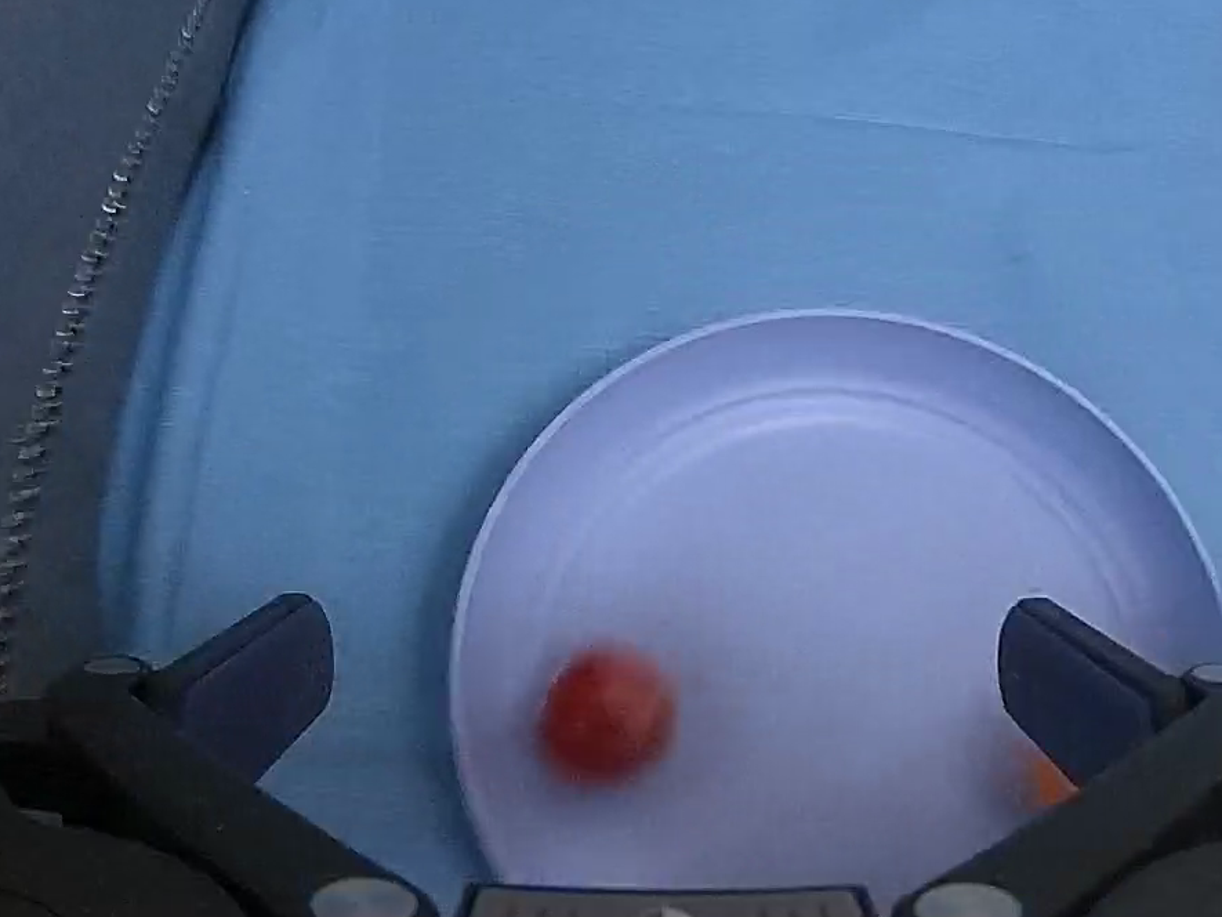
Is the small red round fruit small enough across to fit a 5 cm opening?
yes

Not the pixel distance, the real one: how far is the small red round fruit at pixel (608, 714) from the pale lilac round plastic plate at pixel (842, 403) (centimeters)?
11.1

Tell me how far into the scene the pale lilac round plastic plate sits, measured from the camera. [centimeters]
28.1

